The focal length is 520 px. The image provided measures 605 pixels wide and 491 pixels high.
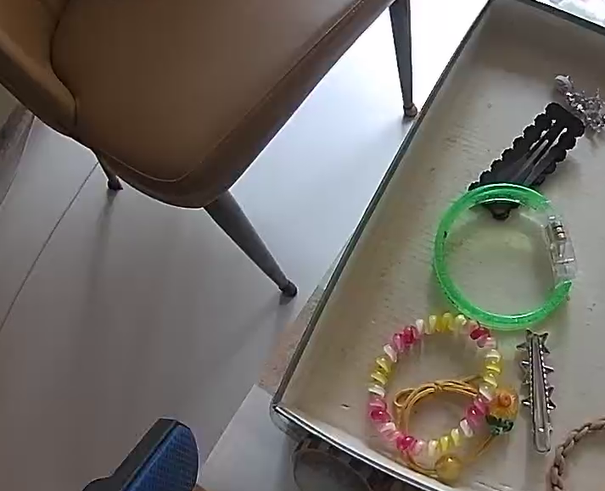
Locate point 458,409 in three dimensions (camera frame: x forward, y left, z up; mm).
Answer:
(243, -76, -82)

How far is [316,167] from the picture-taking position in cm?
97.6

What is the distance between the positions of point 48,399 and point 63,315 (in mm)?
172

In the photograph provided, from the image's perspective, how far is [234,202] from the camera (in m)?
0.62

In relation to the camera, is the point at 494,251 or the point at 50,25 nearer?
the point at 494,251

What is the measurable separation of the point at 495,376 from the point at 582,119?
0.17 metres

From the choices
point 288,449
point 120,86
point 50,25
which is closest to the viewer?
point 288,449

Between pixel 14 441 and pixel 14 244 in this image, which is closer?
pixel 14 441

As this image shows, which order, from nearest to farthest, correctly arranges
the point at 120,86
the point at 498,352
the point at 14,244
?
the point at 498,352, the point at 120,86, the point at 14,244

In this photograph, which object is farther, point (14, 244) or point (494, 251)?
point (14, 244)

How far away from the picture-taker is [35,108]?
21.19 inches

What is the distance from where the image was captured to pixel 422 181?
29.3cm

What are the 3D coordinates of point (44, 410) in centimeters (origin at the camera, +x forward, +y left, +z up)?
(92.9, 53.5, -31.5)

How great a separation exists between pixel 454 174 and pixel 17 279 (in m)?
1.06

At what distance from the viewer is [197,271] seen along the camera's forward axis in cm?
95.6

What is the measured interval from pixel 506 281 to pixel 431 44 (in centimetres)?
92.0

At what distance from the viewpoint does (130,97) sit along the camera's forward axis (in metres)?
0.54

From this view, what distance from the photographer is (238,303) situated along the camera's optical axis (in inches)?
36.16

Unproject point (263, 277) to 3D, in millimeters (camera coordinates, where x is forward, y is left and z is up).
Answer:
(924, 70, -56)

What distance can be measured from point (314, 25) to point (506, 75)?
279mm

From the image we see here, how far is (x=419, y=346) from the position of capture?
0.852 feet

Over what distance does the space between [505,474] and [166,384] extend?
0.77m

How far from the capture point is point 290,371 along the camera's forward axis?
238 mm
